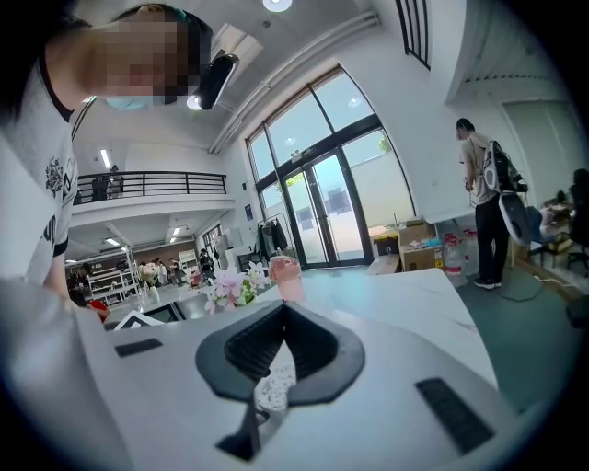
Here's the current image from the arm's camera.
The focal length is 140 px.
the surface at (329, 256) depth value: 2.86 m
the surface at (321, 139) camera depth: 2.47 m
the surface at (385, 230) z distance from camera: 2.12 m
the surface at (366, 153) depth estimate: 2.06 m
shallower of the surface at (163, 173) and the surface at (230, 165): The surface at (163, 173)
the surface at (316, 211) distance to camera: 2.86 m
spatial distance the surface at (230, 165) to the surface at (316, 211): 3.22 m
